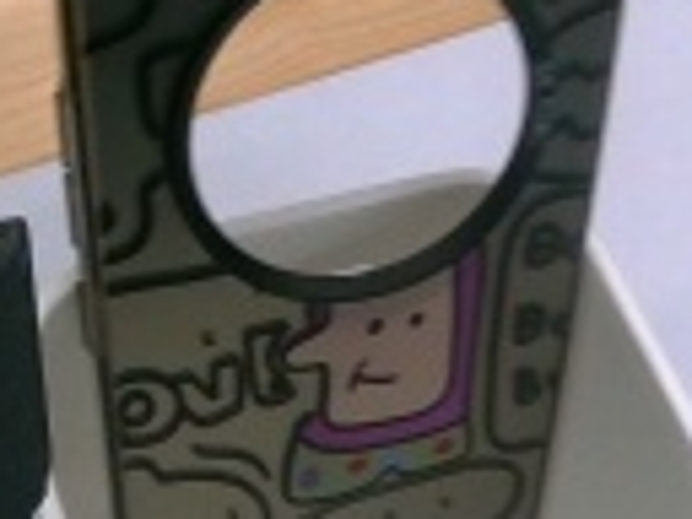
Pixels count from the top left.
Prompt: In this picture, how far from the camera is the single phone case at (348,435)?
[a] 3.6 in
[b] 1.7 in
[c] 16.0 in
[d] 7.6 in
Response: d

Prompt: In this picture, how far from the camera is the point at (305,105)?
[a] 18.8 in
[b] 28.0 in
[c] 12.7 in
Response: c

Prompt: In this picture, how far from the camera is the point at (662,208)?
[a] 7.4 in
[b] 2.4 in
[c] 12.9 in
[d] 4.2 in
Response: c

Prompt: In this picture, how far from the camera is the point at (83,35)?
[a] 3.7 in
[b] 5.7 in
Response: b

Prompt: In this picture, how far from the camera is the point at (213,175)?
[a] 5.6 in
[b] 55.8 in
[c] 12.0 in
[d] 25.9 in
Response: c

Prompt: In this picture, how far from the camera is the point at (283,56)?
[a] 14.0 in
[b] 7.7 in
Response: a

